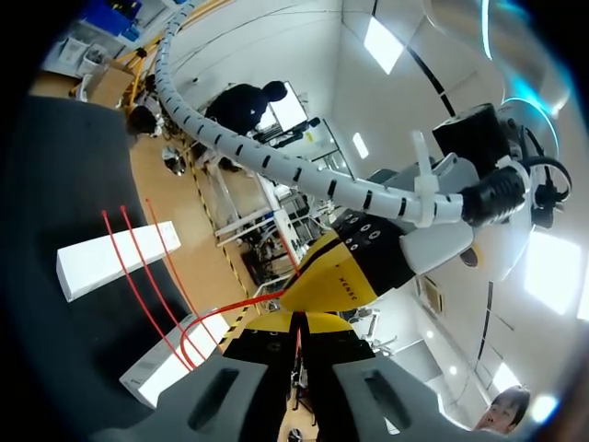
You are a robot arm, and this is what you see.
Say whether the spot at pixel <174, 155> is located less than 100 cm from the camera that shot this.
no
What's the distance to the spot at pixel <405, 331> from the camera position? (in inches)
173.8
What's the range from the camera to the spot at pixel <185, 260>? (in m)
1.394
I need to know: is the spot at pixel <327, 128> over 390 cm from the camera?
yes
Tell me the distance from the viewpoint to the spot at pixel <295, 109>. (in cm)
199.5
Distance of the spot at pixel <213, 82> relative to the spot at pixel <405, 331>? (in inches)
281.3
